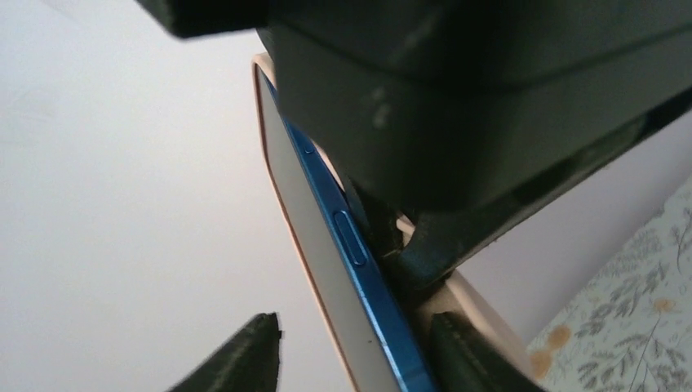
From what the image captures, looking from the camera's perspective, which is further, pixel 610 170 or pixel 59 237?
pixel 59 237

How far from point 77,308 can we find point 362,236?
1.684ft

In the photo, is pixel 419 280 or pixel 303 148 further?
pixel 303 148

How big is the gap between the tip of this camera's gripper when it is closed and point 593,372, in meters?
0.34

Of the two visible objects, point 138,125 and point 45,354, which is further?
point 45,354

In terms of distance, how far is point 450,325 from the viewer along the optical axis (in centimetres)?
7.7

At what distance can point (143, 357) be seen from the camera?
45.1 centimetres

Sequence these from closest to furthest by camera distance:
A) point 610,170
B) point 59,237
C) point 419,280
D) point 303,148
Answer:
point 419,280 < point 303,148 < point 610,170 < point 59,237

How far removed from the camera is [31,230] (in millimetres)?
438

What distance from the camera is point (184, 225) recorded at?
0.42m

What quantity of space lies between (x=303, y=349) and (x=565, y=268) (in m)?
0.33

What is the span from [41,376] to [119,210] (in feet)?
0.84

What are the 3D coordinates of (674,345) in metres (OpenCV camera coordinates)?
(0.262, 0.121, 0.281)

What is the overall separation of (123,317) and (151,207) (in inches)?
5.91

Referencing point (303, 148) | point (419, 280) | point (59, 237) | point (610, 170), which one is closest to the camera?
point (419, 280)

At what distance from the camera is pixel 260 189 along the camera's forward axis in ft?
1.36

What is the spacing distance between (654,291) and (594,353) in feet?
0.26

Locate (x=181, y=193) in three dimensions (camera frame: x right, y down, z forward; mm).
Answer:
(-197, -2, 418)

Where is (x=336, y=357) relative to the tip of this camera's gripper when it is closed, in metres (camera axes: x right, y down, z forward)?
(-0.015, 0.166, 0.340)

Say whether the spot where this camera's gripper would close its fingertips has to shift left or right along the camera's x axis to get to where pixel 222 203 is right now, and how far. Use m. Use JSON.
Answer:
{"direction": "left", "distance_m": 0.150}

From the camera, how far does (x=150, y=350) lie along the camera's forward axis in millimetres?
449

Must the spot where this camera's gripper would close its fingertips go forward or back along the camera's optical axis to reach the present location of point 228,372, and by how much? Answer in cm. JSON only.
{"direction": "back", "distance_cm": 3.2}

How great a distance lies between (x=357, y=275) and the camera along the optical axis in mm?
88

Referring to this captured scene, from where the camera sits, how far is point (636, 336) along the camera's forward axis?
312mm

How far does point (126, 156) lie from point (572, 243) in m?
0.53

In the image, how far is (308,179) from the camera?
0.354ft

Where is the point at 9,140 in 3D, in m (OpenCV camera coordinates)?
(-0.404, -0.065, 0.418)
